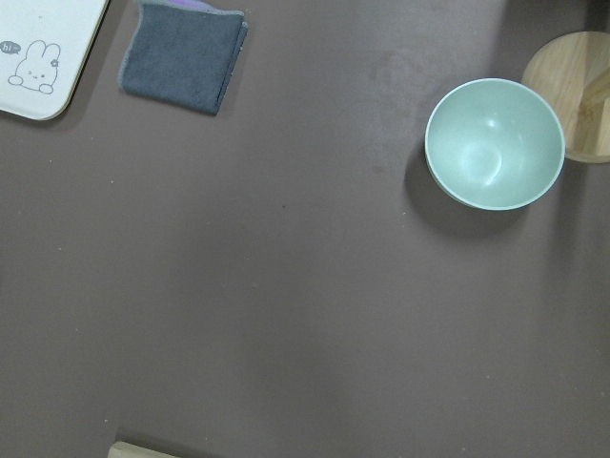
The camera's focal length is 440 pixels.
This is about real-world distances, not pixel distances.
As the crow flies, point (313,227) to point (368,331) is 0.126 m.
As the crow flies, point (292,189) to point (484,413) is 0.307 m.
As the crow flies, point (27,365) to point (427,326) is 0.435 m.
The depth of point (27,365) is 0.480 m.
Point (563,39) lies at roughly 0.490 m from the camera.
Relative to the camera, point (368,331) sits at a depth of 0.465 m.
